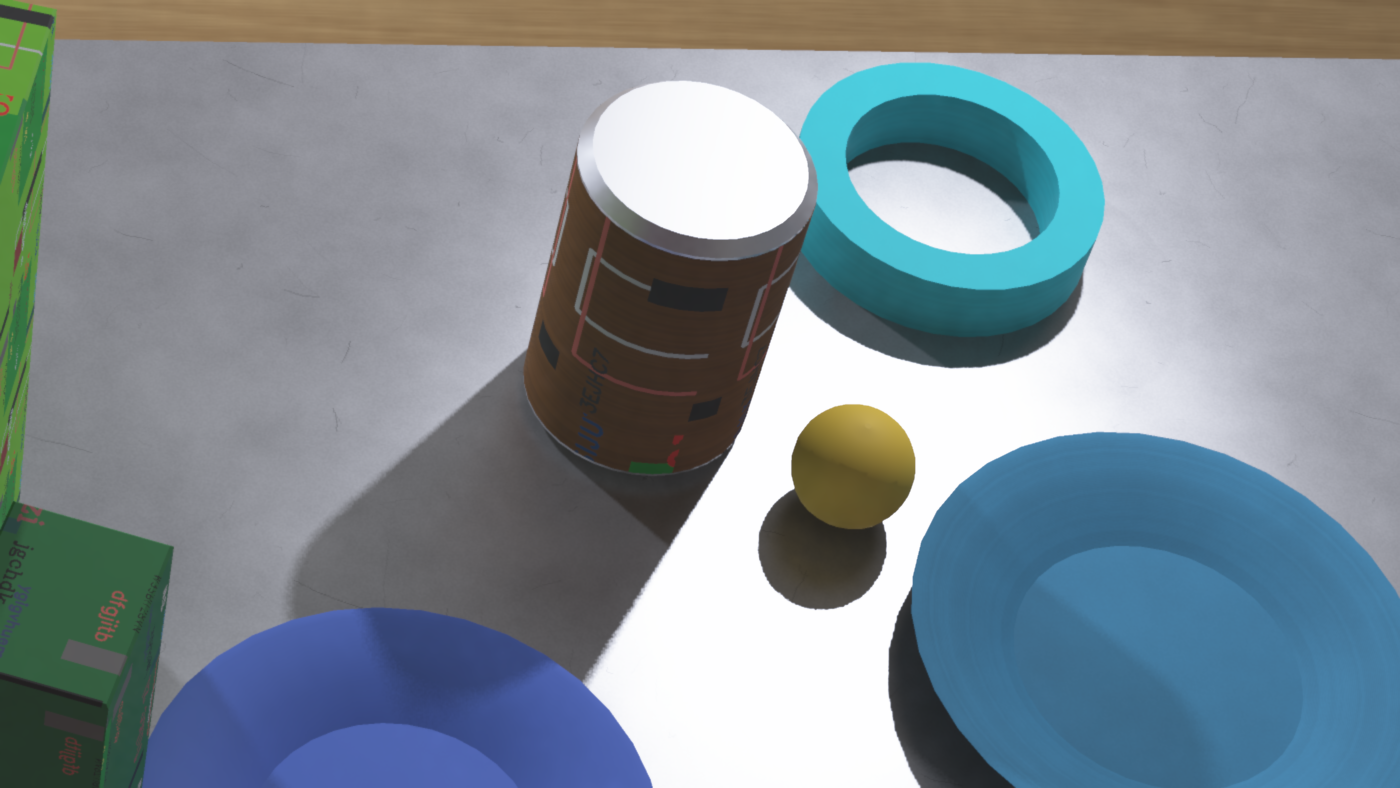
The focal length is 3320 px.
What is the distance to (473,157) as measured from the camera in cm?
113.4

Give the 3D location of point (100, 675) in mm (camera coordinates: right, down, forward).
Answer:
(-134, 63, 742)

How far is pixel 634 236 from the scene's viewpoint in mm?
977

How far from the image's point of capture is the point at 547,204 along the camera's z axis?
3.696 ft

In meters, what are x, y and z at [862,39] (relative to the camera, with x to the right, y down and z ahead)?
(0.108, -0.235, 2.198)

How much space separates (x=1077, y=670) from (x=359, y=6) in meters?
1.186

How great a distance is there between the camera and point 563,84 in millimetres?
1166

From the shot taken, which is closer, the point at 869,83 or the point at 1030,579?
the point at 1030,579

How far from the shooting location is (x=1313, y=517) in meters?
1.079

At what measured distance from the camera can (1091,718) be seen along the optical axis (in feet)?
3.358

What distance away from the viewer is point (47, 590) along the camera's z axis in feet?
2.476

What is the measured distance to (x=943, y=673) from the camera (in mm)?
1007

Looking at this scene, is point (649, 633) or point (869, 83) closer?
point (649, 633)

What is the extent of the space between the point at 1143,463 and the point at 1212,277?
113 millimetres

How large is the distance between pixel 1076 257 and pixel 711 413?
0.531ft

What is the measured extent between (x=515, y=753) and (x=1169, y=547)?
238mm

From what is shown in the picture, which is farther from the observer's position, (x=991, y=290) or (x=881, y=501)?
(x=991, y=290)

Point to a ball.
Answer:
(853,466)
